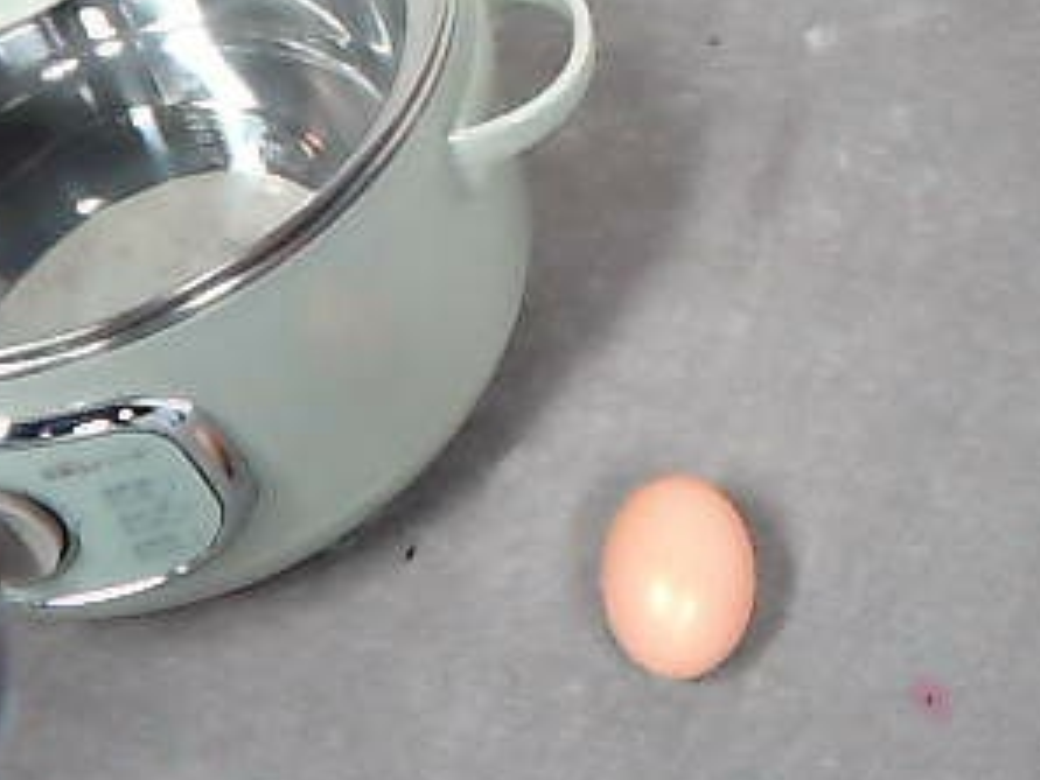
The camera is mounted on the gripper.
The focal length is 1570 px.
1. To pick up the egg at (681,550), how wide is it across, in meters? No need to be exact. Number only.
0.04
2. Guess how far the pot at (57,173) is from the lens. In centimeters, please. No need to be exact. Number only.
53
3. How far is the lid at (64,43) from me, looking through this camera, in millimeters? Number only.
507
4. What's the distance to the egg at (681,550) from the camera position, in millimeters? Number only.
427
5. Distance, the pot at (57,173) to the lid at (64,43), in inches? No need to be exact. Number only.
2
